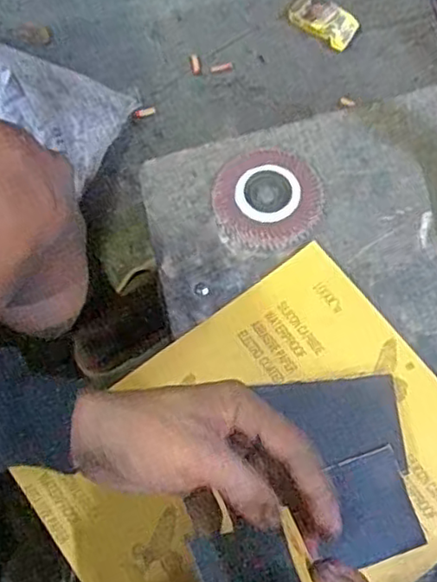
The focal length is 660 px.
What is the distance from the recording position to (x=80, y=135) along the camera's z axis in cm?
97.7

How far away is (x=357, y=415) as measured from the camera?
457mm

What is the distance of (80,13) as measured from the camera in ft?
3.862

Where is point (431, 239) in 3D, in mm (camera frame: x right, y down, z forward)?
(165, -39, 513)

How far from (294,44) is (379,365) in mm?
811

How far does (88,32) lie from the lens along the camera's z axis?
116.7 centimetres

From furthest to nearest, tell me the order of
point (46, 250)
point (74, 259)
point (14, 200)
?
point (74, 259)
point (46, 250)
point (14, 200)

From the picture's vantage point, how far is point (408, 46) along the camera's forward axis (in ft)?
3.666

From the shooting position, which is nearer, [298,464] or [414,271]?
[298,464]

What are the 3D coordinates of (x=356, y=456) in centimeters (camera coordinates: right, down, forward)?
(9.5, 11.3, 44.3)

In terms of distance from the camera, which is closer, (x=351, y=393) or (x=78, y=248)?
(x=351, y=393)

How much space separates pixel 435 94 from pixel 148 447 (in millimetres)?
405

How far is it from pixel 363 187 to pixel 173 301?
179 mm

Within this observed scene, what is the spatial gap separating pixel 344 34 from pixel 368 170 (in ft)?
2.210

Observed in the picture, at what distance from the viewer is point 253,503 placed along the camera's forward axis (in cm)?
33.4

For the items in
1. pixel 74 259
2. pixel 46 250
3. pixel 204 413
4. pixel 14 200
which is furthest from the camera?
pixel 74 259

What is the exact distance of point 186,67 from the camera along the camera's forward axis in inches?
44.14

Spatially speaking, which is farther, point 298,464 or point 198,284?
point 198,284

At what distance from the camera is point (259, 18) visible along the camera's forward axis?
3.805ft

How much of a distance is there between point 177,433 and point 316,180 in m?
0.278

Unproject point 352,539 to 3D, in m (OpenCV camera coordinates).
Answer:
(0.089, 0.165, 0.427)

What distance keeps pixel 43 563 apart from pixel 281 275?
51.5cm

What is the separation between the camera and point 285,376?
475mm
